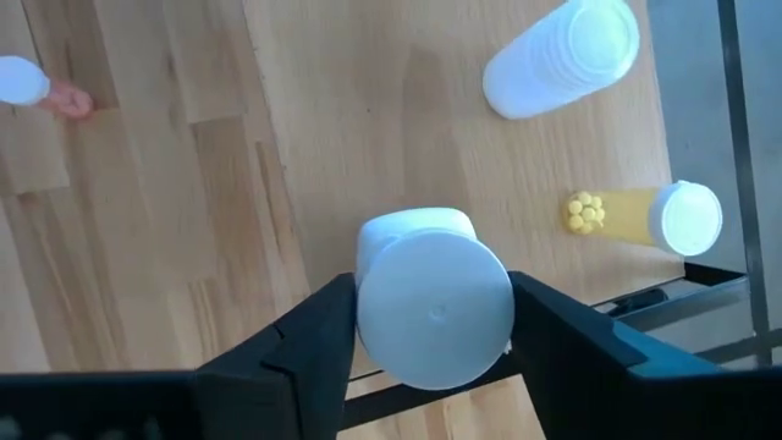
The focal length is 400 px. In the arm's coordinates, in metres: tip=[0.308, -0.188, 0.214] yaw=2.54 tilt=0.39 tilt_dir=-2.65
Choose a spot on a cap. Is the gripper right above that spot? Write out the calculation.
Cap: pixel (434, 263)
Going straight down, the gripper lands at: (437, 289)
Offset right in the picture ≈ -0.006 m
Offset up in the picture ≈ 0.009 m
Picture right, in the arm's axes = (cos(yaw), sin(yaw)) = (cos(2.54), sin(2.54)) = (-0.824, 0.566)
Picture up, in the arm's axes = (-sin(yaw), cos(yaw)) = (-0.566, -0.824)
Move = offset right * picture right + offset up * picture up = -0.006 * (-0.824, 0.566) + 0.009 * (-0.566, -0.824) = (0.000, -0.011) m
New position = tip + move = (0.308, -0.188) + (0.000, -0.011) = (0.308, -0.199) m
Length of the move = sqrt(0.000^2 + (-0.011)^2) = 0.011 m
Lined up (within 0.02 m)? 0.011 < 0.02, so yes
